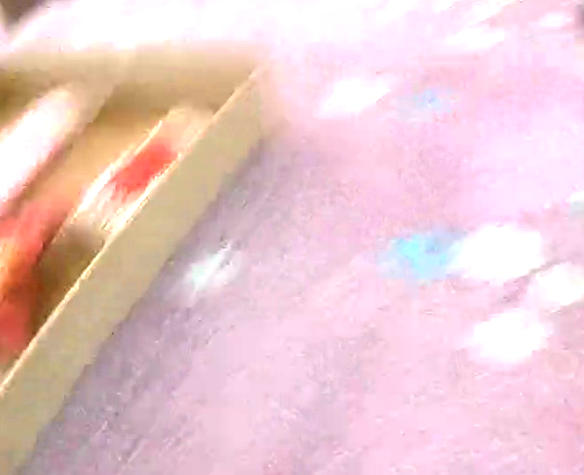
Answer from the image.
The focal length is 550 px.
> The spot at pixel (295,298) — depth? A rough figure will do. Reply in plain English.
Measured from the camera, the spot at pixel (295,298) is 18 cm away.
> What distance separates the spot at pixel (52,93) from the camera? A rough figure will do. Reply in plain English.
Along the camera's viewing axis, the spot at pixel (52,93) is 30 cm out.
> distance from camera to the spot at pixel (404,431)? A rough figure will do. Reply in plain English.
The spot at pixel (404,431) sits 15 cm from the camera.
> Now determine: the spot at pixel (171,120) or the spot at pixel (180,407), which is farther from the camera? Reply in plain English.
Of the spot at pixel (171,120) and the spot at pixel (180,407), the camera is farther from the spot at pixel (171,120).
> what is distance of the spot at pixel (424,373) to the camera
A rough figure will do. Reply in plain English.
The spot at pixel (424,373) appears at a camera distance of 16 cm.
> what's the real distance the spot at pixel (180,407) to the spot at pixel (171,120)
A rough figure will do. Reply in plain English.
A straight line from the spot at pixel (180,407) to the spot at pixel (171,120) would be 14 cm long.
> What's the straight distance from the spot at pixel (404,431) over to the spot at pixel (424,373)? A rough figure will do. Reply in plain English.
The straight-line distance between the spot at pixel (404,431) and the spot at pixel (424,373) is 2 cm.
